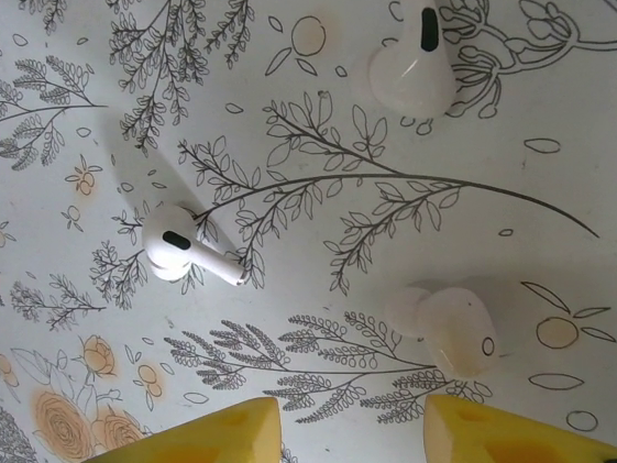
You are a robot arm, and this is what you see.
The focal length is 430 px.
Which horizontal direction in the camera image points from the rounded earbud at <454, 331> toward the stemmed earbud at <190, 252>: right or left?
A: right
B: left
B: left
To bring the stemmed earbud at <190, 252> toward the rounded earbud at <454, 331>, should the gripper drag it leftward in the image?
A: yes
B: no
B: no
